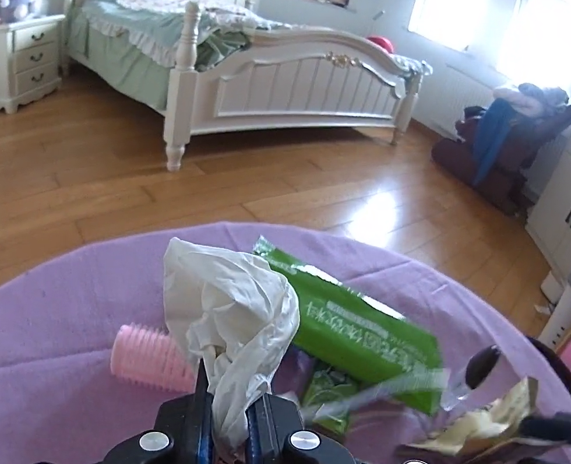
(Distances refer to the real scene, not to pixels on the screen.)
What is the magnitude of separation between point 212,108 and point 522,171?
2.385 metres

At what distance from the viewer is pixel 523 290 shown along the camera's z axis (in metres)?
1.569

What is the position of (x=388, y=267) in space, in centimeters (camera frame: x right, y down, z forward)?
(9.0, 2.8, 30.5)

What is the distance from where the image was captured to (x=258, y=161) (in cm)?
174.5

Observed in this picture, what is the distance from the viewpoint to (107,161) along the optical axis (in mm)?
1432

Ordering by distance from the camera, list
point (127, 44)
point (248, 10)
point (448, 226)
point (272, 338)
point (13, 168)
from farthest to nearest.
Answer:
1. point (248, 10)
2. point (448, 226)
3. point (127, 44)
4. point (13, 168)
5. point (272, 338)

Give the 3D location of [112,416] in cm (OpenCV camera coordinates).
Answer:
(-8.3, 8.9, 14.4)

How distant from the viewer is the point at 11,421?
118 millimetres

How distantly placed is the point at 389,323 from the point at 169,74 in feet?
4.441

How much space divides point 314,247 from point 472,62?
3.491 metres

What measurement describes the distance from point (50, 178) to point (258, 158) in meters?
0.979

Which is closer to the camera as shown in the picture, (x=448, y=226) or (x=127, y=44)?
(x=127, y=44)

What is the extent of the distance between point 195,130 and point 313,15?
2874 millimetres

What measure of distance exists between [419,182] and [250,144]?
1.081 metres

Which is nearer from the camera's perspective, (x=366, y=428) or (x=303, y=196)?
(x=366, y=428)

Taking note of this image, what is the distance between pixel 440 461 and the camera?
0.563ft

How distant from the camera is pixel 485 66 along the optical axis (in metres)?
2.732

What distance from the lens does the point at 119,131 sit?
1.703 metres

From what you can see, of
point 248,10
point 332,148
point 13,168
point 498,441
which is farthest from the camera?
point 248,10

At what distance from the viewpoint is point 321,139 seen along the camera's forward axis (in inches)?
89.58

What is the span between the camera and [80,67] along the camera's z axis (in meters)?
2.516

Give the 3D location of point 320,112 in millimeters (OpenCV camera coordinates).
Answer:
(213, -670, 1958)

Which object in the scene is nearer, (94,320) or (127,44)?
(94,320)
